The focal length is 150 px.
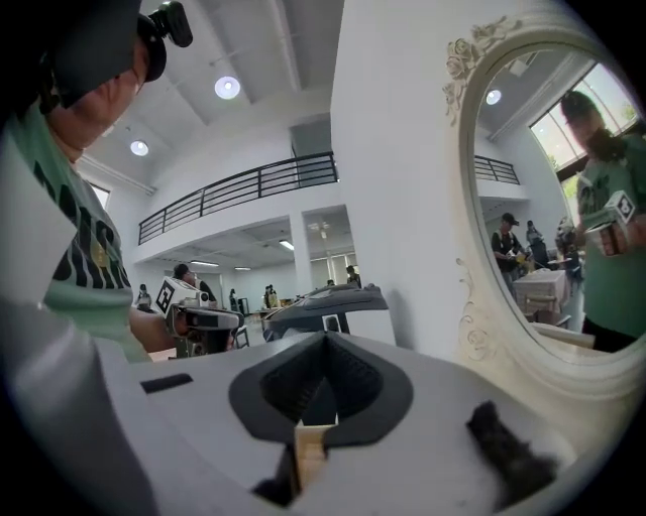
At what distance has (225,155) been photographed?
9.768 feet

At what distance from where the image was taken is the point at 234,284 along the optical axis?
17.074 feet

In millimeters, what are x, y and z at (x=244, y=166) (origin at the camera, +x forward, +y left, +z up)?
(2944, 1866, 2095)

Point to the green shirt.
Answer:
(62, 276)

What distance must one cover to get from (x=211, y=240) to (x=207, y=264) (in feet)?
5.93

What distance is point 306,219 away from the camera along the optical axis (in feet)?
9.74

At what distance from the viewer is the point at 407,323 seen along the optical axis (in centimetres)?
80.6

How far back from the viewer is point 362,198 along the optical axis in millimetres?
1386

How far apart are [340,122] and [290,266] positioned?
4635 mm

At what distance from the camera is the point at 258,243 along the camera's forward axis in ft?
12.86

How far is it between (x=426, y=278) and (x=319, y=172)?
2976 mm

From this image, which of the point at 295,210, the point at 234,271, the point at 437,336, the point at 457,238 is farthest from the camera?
the point at 234,271

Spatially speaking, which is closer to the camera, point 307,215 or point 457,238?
point 457,238

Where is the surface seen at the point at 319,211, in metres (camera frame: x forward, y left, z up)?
(2.627, 0.116, 0.830)

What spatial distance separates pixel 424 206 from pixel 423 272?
275mm

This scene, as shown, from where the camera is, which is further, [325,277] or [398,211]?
[325,277]

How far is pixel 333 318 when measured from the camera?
691mm

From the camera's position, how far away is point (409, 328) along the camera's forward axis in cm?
78.1
